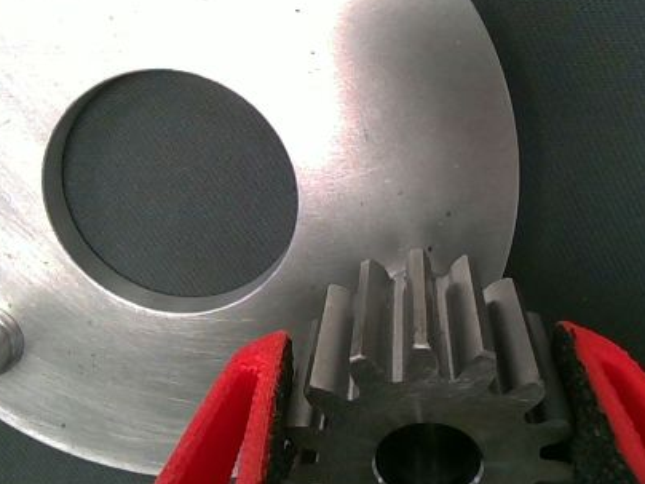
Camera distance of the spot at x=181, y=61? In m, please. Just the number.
0.116
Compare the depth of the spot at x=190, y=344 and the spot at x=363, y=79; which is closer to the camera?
spot at x=363, y=79
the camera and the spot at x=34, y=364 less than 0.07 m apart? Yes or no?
no
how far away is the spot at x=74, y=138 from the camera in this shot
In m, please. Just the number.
0.129
